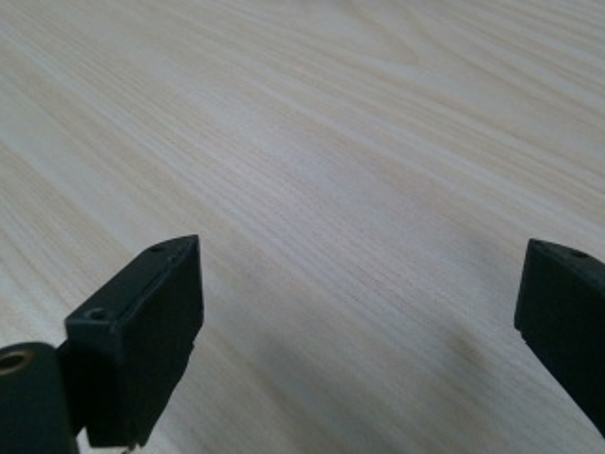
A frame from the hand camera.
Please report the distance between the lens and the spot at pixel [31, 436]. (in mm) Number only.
48
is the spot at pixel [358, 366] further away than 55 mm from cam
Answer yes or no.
Yes
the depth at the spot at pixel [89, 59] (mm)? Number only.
183
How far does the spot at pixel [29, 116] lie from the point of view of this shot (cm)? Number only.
17.0
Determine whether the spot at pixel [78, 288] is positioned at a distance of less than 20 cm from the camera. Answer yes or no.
Yes
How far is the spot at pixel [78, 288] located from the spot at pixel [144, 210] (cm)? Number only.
3.3
